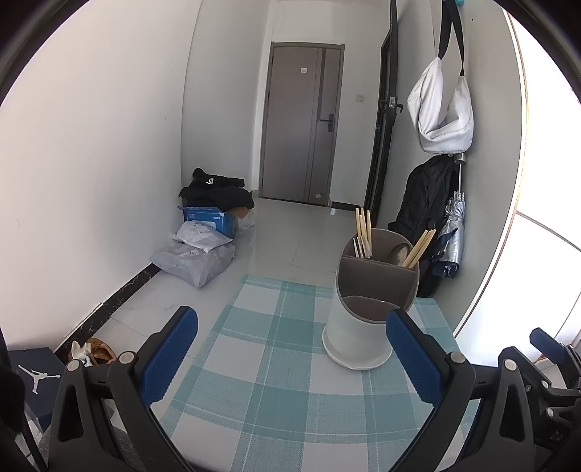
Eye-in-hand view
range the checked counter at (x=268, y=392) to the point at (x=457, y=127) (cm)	65
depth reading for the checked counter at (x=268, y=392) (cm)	24
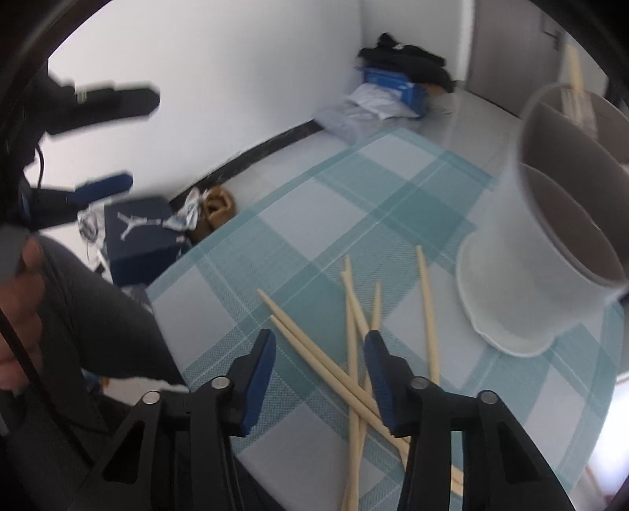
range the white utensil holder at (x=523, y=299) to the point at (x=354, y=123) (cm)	98
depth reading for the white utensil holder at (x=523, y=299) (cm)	10
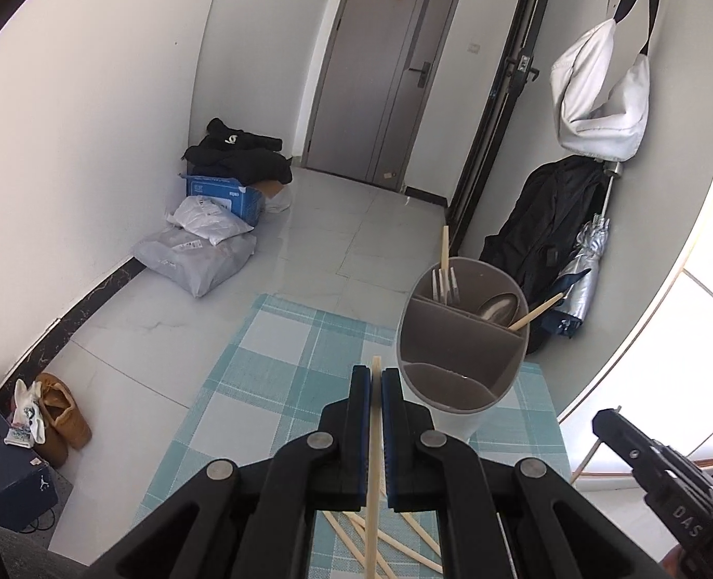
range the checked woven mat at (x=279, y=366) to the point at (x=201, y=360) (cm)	58
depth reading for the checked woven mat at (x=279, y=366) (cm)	35
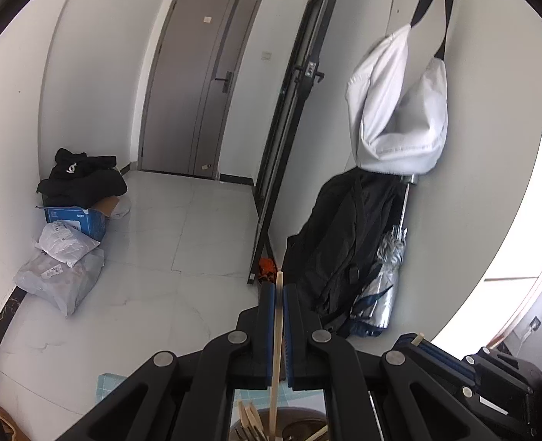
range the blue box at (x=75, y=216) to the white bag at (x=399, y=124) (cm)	126
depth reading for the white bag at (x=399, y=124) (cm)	35
